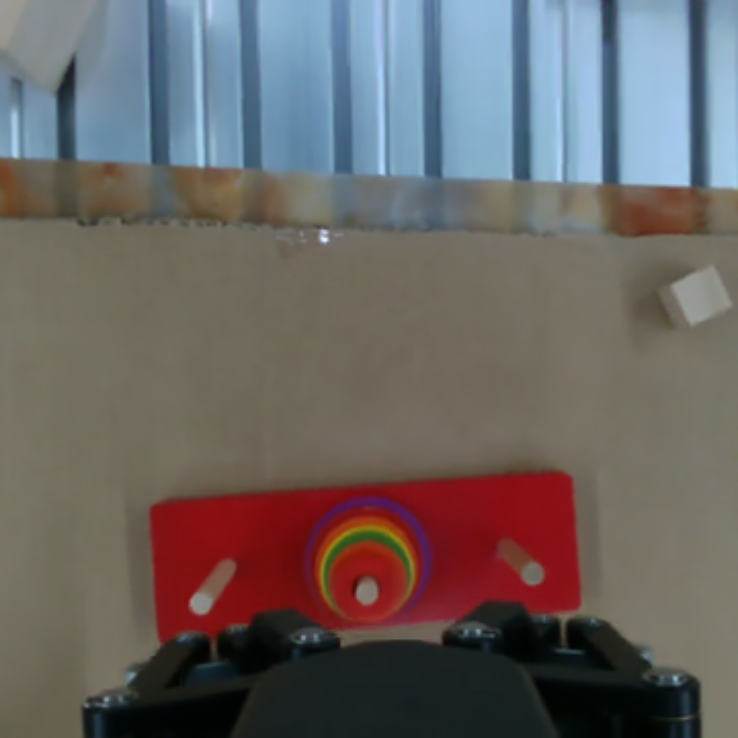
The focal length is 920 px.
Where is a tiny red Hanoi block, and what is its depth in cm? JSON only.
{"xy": [378, 554], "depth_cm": 35.0}
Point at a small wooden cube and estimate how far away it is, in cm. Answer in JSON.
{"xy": [698, 300], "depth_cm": 39.3}
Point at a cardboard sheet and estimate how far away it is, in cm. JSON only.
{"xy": [13, 378], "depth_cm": 40.1}
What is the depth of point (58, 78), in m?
0.41
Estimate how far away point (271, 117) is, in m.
0.41
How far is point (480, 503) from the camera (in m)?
0.40
